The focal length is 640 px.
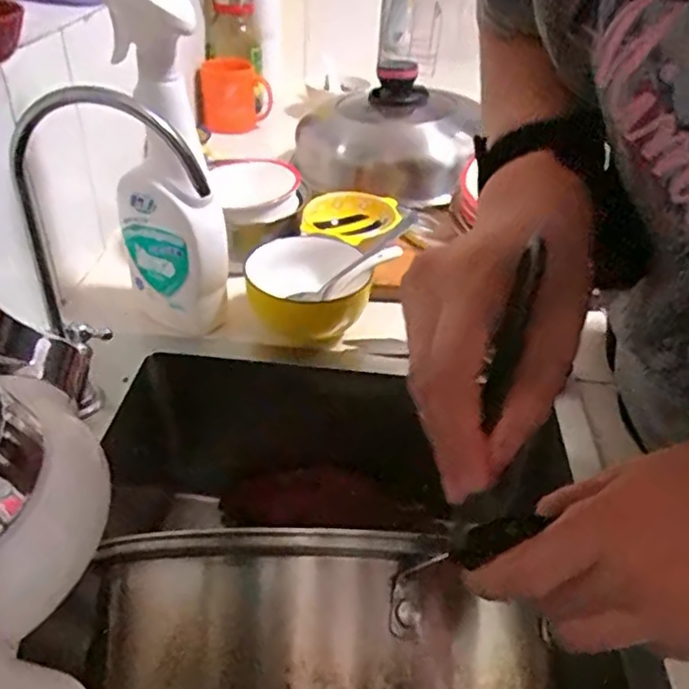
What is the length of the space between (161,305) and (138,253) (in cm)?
5.1

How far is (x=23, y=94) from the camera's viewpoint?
538 mm

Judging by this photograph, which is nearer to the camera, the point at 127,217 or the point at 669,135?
the point at 669,135

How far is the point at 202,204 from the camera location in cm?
53.1

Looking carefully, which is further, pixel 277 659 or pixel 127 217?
pixel 127 217

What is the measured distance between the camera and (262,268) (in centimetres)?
60.0

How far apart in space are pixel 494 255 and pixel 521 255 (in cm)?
1.0

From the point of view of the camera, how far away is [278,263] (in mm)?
607

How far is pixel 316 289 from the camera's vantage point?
0.61m

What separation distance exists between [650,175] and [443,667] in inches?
8.93

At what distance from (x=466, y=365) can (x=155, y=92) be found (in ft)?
1.20

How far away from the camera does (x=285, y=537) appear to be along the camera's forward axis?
0.985ft

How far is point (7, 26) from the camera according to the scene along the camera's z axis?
46.0 centimetres

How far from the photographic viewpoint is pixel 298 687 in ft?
0.89

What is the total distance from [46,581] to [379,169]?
725mm

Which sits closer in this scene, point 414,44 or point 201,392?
point 201,392

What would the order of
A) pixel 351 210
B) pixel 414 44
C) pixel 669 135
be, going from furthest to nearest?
1. pixel 414 44
2. pixel 351 210
3. pixel 669 135

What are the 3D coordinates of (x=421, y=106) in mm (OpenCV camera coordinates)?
(101, -312, 842)

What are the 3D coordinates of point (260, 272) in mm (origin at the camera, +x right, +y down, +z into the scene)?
(-78, -68, 599)

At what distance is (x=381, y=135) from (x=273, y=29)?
47.0 cm

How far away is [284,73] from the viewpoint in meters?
1.24

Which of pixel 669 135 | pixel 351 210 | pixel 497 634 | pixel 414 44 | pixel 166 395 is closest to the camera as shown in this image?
pixel 669 135

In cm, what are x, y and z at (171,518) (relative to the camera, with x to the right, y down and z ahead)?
(-14.5, 14.6, 53.8)
